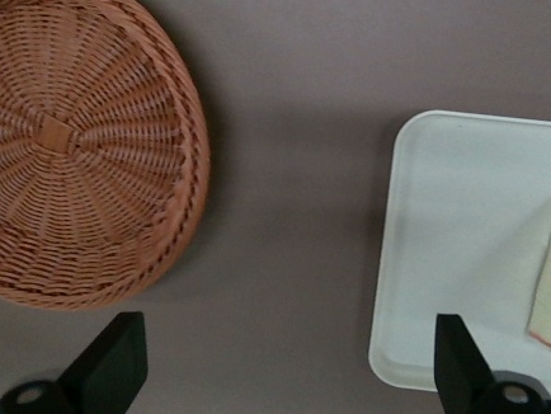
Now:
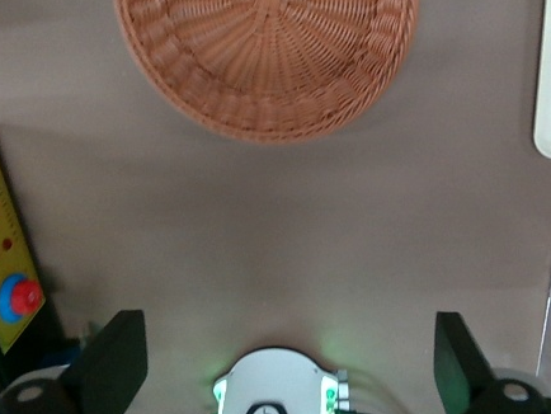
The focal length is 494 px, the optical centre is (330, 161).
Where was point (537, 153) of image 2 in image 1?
[372, 372]
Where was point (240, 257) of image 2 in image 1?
out of view
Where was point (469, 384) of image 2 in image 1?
on the gripper
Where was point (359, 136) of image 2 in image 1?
[161, 307]
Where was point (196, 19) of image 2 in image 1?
out of view
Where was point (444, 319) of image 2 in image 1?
on the gripper
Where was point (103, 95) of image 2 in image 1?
out of view
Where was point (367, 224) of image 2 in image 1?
[166, 409]
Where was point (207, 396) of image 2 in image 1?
out of view
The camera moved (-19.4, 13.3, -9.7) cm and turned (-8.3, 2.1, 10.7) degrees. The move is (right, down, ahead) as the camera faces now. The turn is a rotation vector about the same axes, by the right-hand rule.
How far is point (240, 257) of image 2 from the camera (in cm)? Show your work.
In image 1: out of view, so can't triangulate
Depth ≈ 66.0 cm
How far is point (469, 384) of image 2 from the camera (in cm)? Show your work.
In image 1: it moves with the camera, so can't triangulate
Depth ≈ 11.3 cm
